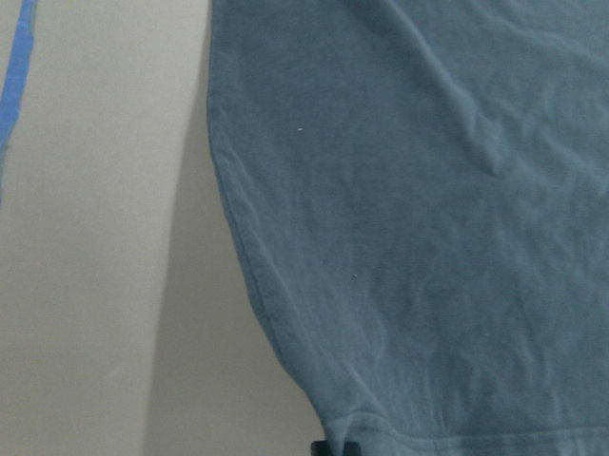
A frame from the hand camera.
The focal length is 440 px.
- the surface at (476, 242) observed depth (inches): 11.5
- the surface at (215, 281) depth value (inches): 9.4
- the surface at (407, 164) distance to camera (inches): 11.5
- camera range to the surface at (304, 144) (inches): 10.8
- depth to the surface at (183, 15) (inches): 10.8
- lens-to-surface at (74, 216) distance (inches): 9.0
- point-to-point distance the surface at (74, 216)–the surface at (476, 242) (inches): 9.5
